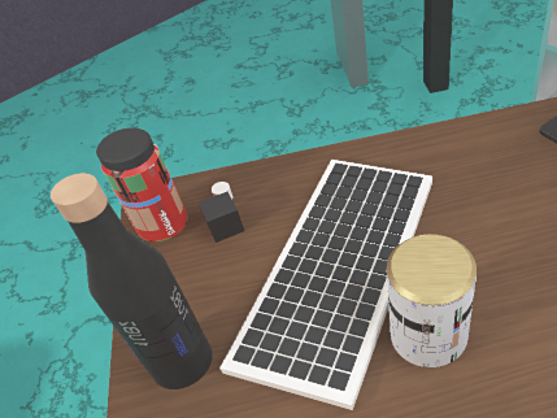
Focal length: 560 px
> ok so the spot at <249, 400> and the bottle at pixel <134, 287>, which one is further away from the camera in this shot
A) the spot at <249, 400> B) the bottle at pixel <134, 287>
A)
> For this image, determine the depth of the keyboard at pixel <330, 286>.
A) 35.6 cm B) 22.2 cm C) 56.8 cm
C)
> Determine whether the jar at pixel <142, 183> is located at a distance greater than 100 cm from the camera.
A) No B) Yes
A)
